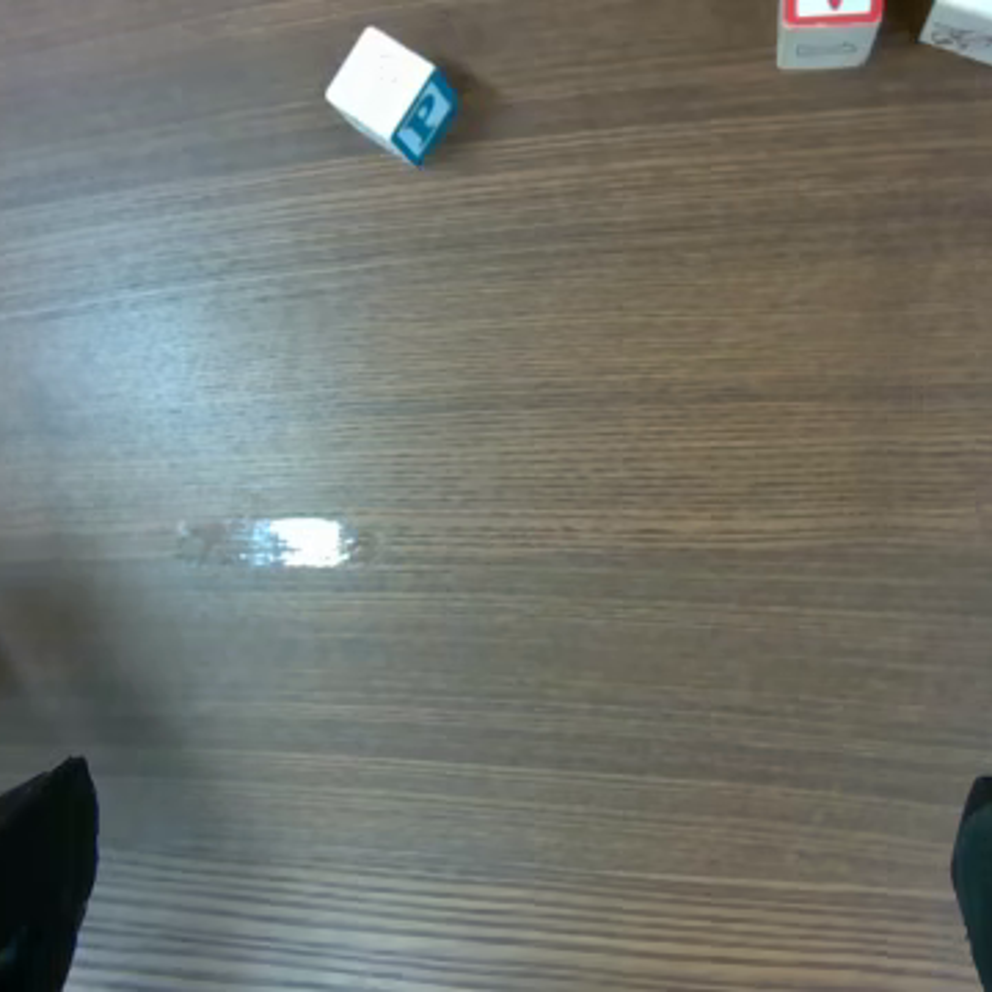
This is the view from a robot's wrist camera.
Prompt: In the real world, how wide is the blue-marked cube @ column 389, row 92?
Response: Somewhere near 41 millimetres.

